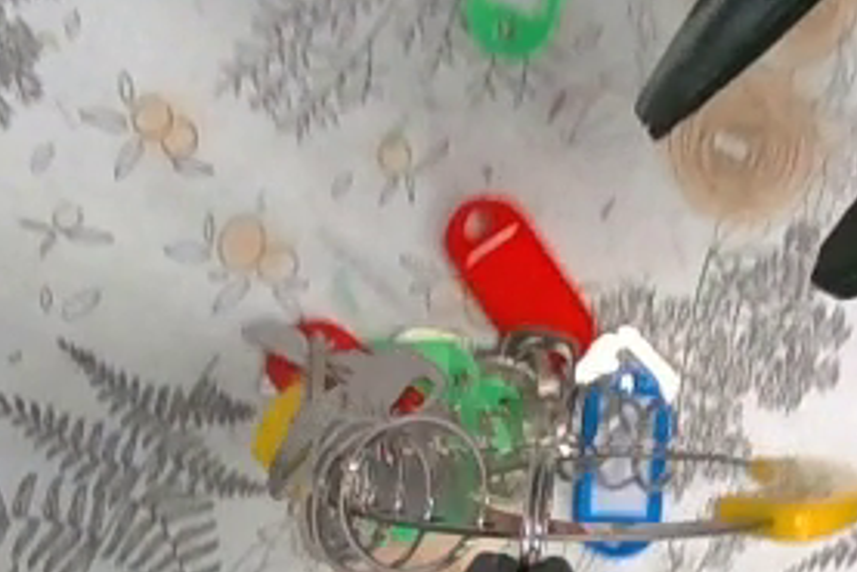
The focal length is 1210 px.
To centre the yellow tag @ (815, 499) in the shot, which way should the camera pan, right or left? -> Right.
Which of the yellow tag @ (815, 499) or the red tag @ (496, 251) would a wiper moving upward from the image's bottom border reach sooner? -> The yellow tag.
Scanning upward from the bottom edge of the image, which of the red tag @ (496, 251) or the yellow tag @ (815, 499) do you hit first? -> The yellow tag.
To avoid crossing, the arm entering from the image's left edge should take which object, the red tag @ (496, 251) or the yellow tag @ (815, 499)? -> The red tag.
